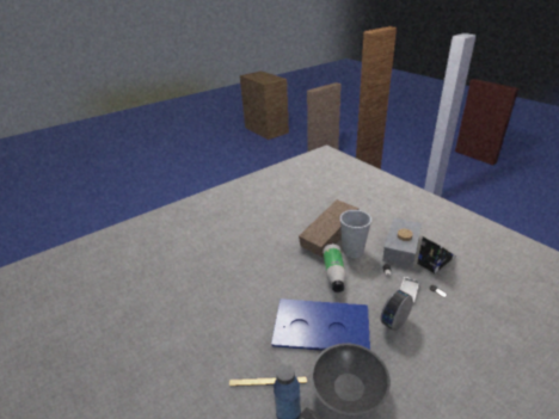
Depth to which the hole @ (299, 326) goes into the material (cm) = 0.7
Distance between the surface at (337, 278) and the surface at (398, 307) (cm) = 17.6
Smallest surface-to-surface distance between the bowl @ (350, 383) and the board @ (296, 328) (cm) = 2.3
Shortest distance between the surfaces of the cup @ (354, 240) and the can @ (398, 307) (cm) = 18.8
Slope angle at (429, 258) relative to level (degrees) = 90
